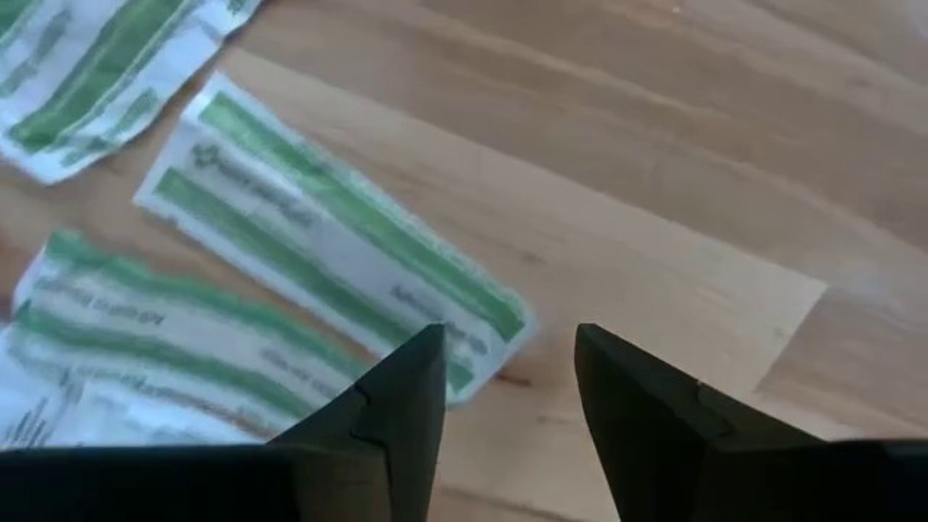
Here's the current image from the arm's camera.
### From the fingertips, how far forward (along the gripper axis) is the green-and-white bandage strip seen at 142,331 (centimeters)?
Something like 0.6 centimeters.

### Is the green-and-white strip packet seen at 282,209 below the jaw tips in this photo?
No.

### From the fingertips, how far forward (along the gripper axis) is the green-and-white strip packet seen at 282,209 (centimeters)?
Something like 0.7 centimeters.

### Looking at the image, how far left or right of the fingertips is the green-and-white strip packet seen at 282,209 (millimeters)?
54 millimeters to the left, more or less.

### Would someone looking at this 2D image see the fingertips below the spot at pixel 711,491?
No.

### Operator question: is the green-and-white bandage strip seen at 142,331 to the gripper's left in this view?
yes

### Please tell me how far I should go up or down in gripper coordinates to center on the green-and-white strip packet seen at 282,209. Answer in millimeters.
Move 29 millimeters up.

